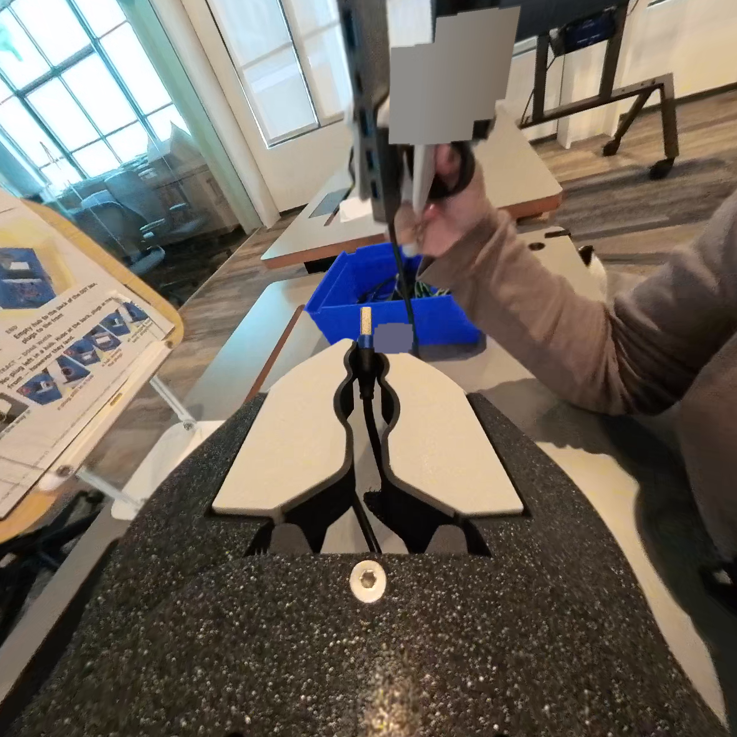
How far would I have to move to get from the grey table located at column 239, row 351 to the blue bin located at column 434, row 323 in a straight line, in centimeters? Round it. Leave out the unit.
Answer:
45
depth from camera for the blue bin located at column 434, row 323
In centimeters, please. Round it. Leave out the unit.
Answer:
48
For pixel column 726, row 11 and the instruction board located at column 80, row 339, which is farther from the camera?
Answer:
pixel column 726, row 11
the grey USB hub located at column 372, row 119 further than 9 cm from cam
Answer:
Yes.
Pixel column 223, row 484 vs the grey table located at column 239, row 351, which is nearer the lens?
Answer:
pixel column 223, row 484
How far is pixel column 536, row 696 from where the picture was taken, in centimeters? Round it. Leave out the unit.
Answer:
4
